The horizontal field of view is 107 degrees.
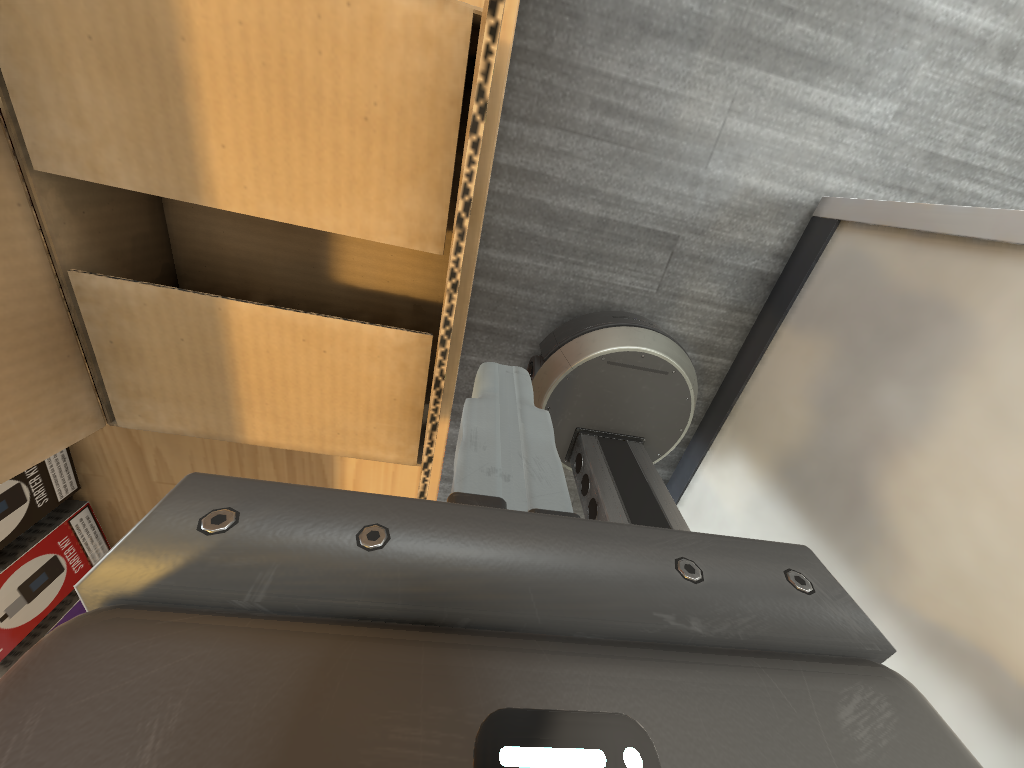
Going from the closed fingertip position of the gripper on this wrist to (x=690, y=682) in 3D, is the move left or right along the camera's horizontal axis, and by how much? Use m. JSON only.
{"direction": "right", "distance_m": 0.027}

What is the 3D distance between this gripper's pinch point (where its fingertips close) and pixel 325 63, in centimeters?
16.9

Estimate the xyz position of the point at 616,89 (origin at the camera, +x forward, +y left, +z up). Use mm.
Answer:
(986, -269, 759)

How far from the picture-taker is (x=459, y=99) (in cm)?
18.4

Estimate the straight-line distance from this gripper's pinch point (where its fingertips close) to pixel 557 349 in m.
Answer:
1.00

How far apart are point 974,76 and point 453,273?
1711 millimetres

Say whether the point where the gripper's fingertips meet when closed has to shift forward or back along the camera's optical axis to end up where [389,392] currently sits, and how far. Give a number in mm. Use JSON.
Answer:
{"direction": "forward", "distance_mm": 106}

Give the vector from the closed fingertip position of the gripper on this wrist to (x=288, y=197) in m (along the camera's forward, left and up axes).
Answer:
(0.047, 0.112, 0.098)

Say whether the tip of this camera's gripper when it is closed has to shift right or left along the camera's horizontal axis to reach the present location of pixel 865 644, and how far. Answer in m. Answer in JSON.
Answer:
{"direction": "right", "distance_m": 0.058}

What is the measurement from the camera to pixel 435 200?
205mm

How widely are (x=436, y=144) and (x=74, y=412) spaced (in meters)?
0.27

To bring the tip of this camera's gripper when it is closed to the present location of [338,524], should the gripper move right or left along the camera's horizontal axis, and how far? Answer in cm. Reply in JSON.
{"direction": "left", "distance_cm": 2.1}

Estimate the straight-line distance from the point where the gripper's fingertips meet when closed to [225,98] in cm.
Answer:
18.9

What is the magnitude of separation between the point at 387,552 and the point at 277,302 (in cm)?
32.2

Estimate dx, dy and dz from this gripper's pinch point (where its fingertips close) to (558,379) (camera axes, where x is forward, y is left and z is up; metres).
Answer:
(0.949, -0.139, 0.014)

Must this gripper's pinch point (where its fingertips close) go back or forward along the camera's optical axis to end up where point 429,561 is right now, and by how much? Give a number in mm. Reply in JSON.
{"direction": "back", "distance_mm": 98}

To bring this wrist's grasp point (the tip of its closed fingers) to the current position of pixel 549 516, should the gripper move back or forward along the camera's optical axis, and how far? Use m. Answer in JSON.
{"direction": "back", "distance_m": 0.086}

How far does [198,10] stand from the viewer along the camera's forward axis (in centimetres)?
16.4

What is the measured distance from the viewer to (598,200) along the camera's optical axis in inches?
43.71

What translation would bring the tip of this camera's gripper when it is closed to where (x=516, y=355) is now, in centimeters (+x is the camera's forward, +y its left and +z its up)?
(118.4, -2.0, 10.1)
